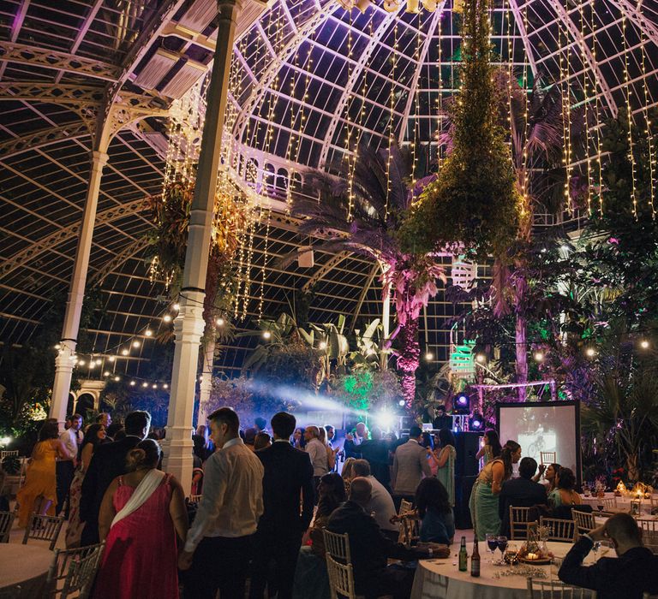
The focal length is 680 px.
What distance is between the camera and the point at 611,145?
560 inches

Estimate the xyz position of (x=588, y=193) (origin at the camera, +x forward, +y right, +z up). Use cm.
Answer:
(1588, 609, 249)

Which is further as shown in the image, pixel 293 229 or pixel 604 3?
pixel 293 229

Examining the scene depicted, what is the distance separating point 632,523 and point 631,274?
12.6m

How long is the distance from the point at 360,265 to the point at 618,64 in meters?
15.1

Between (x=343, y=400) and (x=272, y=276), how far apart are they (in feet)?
43.5

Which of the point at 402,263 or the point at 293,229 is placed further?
the point at 293,229

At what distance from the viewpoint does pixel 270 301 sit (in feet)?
109

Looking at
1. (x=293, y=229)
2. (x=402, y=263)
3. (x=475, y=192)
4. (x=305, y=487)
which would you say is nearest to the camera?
(x=305, y=487)

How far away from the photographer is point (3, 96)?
13.0 metres

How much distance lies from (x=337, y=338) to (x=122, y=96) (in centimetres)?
1183

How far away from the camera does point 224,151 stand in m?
16.4

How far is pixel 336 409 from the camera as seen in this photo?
20141mm

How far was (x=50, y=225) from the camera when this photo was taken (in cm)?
2455

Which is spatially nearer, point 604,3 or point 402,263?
point 402,263

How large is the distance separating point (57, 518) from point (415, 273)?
11132 millimetres

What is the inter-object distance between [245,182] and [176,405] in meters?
14.5

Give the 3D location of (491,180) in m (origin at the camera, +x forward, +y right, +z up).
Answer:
(6.95, 1.67, 1.22)

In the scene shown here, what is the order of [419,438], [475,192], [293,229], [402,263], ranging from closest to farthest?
[475,192], [419,438], [402,263], [293,229]

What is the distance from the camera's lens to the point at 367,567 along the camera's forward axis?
458 centimetres

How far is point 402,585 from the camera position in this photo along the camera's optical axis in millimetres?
4836

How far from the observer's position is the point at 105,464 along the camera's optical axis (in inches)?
177

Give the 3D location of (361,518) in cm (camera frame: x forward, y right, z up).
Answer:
(463, 23, -151)
